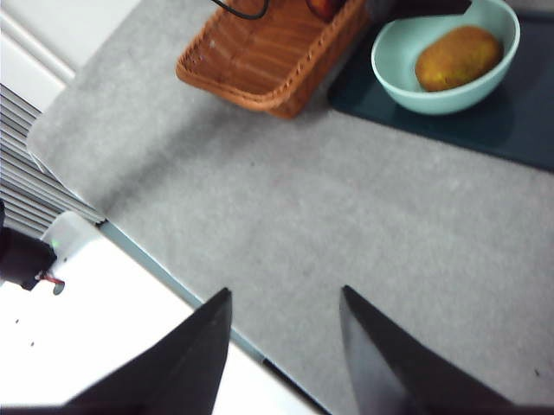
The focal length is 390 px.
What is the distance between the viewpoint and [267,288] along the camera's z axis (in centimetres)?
36.8

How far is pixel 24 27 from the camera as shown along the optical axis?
117.0 centimetres

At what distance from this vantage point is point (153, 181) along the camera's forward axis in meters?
0.50

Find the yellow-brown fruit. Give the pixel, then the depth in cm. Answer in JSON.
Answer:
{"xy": [459, 56], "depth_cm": 33.8}

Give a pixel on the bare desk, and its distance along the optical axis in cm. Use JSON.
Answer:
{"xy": [346, 216], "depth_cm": 36.7}

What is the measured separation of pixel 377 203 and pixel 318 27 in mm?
265

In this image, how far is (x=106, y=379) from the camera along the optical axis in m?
0.07

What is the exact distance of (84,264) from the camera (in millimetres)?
482

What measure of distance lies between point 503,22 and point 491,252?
7.72 inches

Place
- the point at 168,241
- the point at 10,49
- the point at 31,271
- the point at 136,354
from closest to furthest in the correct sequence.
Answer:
1. the point at 136,354
2. the point at 168,241
3. the point at 31,271
4. the point at 10,49

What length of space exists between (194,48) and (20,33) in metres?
1.02

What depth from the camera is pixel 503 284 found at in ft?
0.96

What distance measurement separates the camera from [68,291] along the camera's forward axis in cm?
47.0

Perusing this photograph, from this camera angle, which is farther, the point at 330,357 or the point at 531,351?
the point at 330,357

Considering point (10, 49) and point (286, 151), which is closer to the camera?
point (286, 151)

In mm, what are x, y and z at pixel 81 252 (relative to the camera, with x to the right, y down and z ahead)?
(-254, 58, 493)

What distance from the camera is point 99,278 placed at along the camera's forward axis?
46.1 centimetres

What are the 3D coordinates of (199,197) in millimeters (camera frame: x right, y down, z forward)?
(-99, -10, 457)

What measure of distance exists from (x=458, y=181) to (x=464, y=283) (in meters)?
0.09
